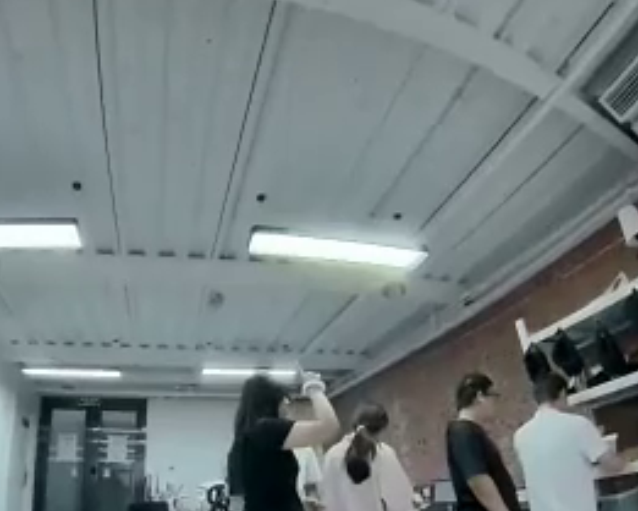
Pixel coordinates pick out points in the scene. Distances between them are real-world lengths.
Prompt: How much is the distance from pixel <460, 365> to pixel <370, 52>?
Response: Looks like 3.06 m.

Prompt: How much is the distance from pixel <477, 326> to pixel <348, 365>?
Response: Looks like 2.14 m.

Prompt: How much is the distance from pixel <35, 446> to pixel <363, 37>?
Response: Looks like 6.13 m.

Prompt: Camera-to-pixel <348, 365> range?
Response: It's roughly 5.26 m from the lens.

